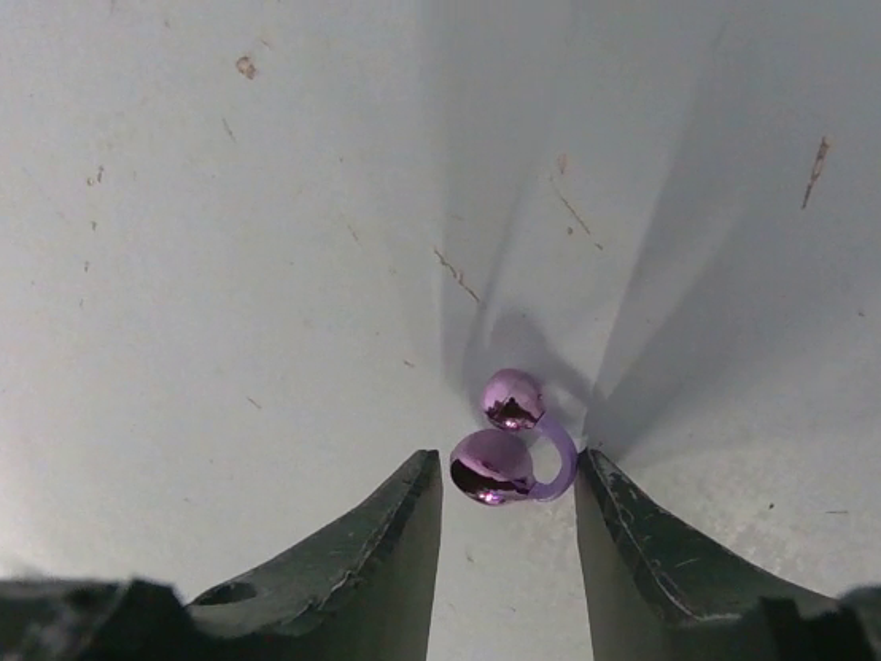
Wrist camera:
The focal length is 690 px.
Q: lateral offset of the purple earbud at (489, 459) from the end effector's fingertips.
=> Left: 0.4 cm
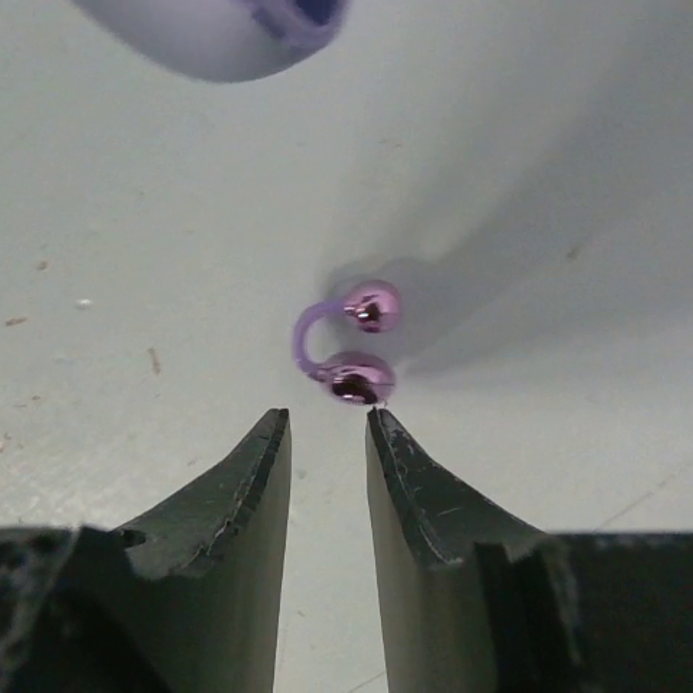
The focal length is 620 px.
Q: lateral offset of the purple earbud at (357, 378) from the end effector's fingertips.
=> Right: 0.7 cm
